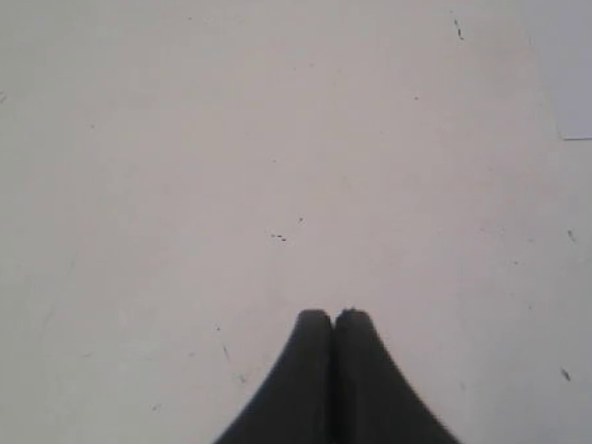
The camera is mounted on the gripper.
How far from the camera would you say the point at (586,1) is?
The camera is 43.7cm from the point at (586,1).

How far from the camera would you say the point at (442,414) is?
The camera is 24.0cm from the point at (442,414).

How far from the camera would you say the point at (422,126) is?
The camera is 36.4cm from the point at (422,126).

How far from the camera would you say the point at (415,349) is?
The camera is 26.1cm from the point at (415,349).

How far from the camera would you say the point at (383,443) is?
The camera is 7.6cm from the point at (383,443).

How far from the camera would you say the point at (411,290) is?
The camera is 28.2cm from the point at (411,290).

